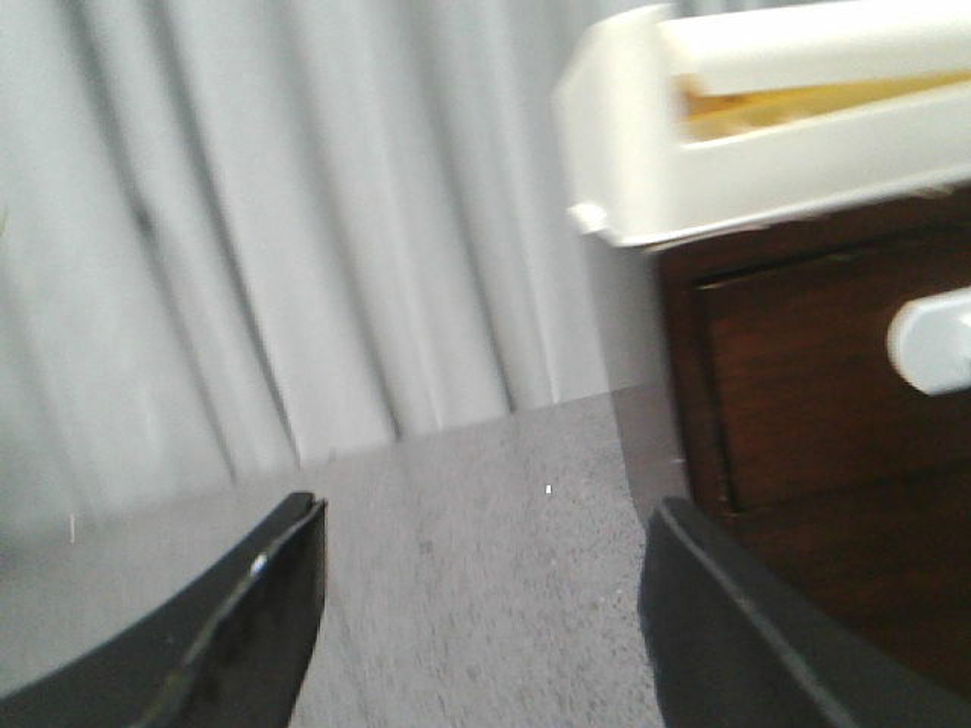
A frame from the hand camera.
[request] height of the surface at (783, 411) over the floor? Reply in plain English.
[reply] Measured up from the floor, the surface at (783, 411) is at 0.15 m.
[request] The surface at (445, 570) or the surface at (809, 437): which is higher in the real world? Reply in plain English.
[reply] Of the surface at (445, 570) and the surface at (809, 437), the surface at (809, 437) is higher.
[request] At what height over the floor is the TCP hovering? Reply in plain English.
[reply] To bring its tips level with the floor, the hand must descend 0.19 m.
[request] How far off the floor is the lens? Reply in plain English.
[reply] The camera is 0.24 m above the floor.
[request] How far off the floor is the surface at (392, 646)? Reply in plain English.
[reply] Relative to the floor, the height of the surface at (392, 646) is 0.00 m.
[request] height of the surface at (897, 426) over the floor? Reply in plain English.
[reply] The surface at (897, 426) is 0.13 m above the floor.
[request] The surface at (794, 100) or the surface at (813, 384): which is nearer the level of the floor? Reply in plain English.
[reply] The one that's lower is the surface at (813, 384).
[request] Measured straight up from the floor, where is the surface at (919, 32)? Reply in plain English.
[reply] Relative to the floor, the height of the surface at (919, 32) is 0.25 m.
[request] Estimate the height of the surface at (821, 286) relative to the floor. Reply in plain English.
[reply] Relative to the floor, the height of the surface at (821, 286) is 0.18 m.
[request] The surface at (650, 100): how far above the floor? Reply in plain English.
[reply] Relative to the floor, the height of the surface at (650, 100) is 0.25 m.
